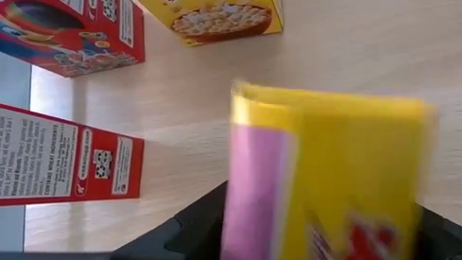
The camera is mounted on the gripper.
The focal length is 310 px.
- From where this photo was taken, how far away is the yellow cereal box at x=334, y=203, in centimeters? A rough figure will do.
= 6
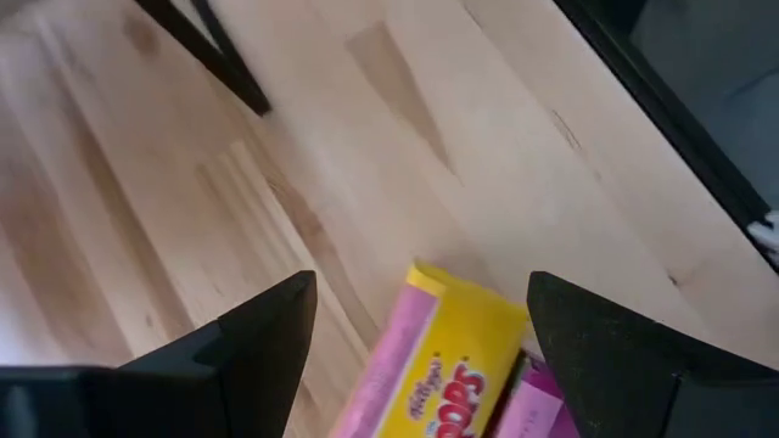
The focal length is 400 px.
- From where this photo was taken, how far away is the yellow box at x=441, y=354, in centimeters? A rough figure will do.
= 12
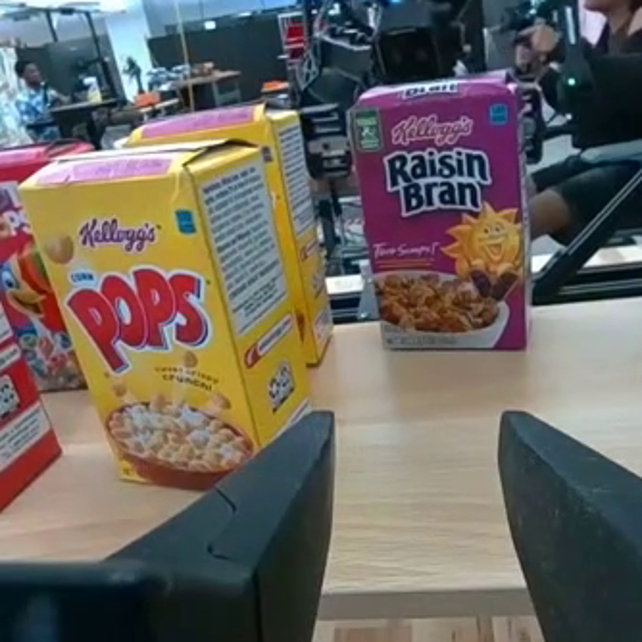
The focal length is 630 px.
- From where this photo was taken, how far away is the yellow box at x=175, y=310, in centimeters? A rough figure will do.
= 21
